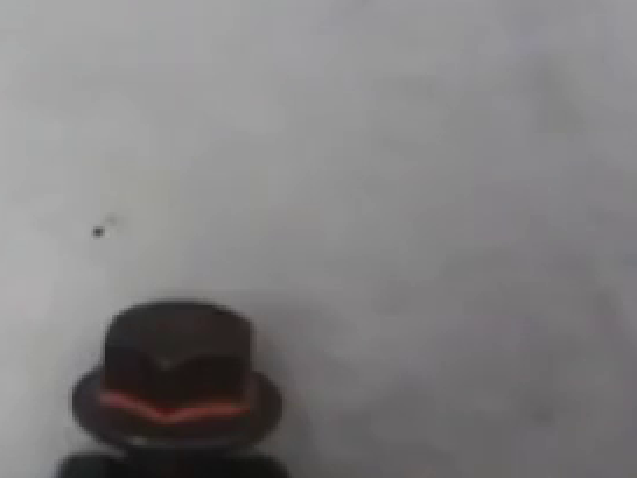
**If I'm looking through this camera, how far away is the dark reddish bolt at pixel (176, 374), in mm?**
Roughly 107mm from the viewpoint.

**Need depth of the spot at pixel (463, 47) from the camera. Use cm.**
11.4cm, roughly.

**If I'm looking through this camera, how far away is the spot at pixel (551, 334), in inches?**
It's 4.7in away.

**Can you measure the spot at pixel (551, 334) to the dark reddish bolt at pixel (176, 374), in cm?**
My estimate is 3.9cm.

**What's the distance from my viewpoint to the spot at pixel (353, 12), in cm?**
Roughly 11.2cm.

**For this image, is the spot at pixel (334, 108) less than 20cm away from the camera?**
yes

